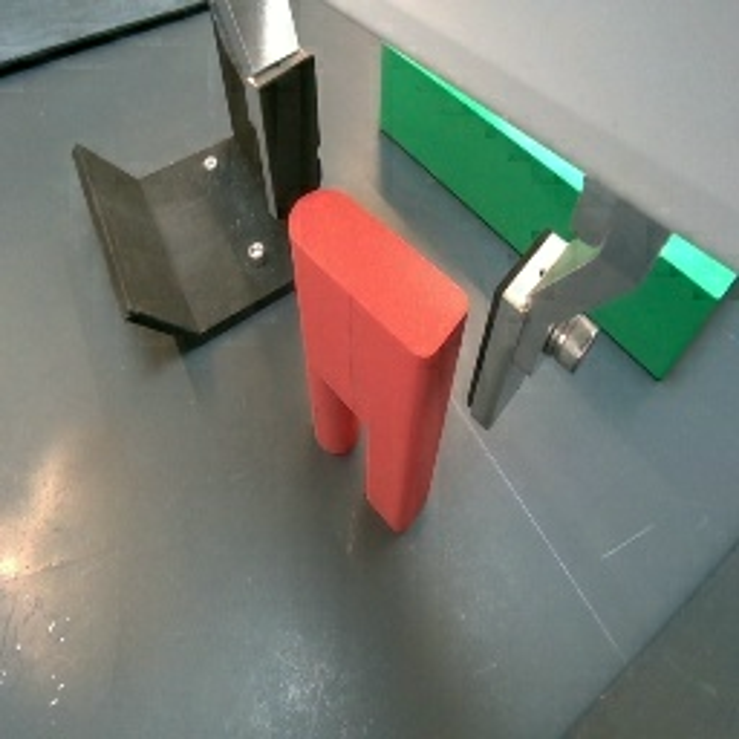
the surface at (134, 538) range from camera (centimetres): 20.3
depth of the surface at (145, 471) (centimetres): 21.7
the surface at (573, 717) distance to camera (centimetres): 17.2
